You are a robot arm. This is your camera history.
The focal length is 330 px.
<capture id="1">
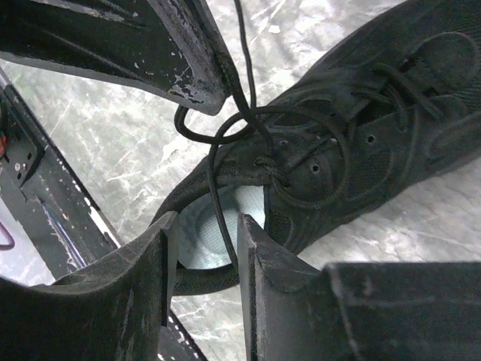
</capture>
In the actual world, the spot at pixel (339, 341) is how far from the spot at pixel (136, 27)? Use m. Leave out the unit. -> 0.091
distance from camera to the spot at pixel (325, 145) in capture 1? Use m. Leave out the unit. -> 0.158
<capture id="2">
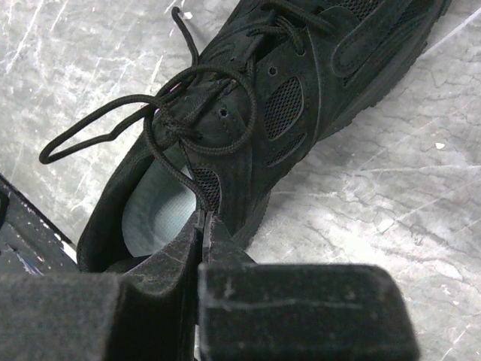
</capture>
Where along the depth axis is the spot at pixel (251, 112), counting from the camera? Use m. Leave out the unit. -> 0.148
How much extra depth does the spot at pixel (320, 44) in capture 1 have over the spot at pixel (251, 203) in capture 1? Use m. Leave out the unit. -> 0.057
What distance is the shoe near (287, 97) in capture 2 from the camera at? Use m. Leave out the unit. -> 0.155
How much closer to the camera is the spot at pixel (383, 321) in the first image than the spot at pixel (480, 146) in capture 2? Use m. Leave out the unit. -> 0.161
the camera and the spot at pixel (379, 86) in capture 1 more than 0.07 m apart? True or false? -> true
